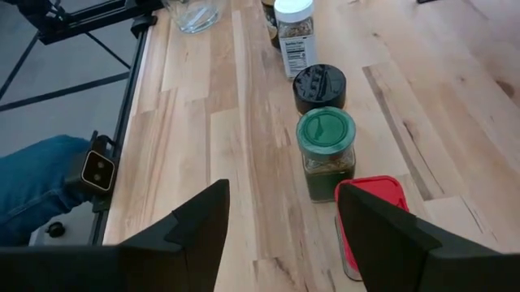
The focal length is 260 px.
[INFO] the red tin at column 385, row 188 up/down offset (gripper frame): Down by 0.040 m
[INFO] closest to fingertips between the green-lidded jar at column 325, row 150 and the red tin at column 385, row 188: The green-lidded jar
